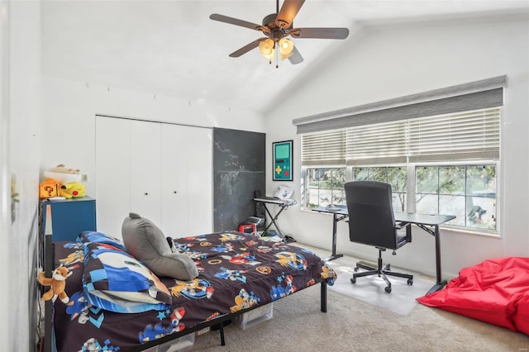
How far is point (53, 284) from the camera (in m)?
1.068
